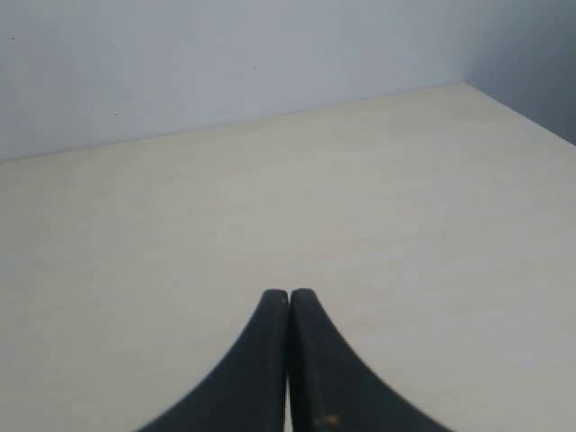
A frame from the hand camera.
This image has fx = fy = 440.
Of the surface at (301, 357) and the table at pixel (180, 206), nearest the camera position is the surface at (301, 357).
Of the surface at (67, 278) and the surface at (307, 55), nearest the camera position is the surface at (67, 278).
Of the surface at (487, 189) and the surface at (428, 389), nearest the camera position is the surface at (428, 389).
